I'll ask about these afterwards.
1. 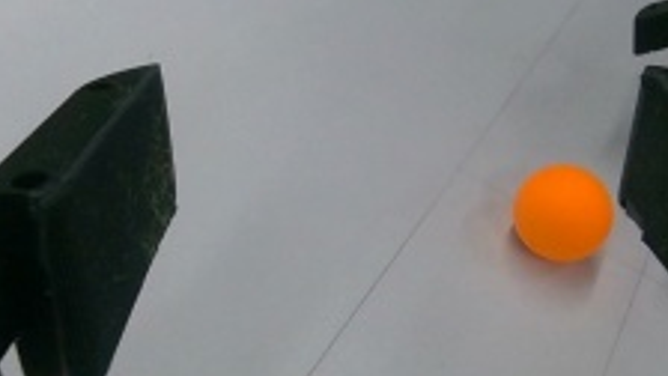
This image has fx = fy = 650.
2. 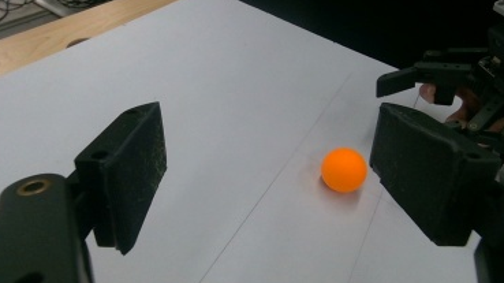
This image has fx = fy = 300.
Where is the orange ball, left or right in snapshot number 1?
right
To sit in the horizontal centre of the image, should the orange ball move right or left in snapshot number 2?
left
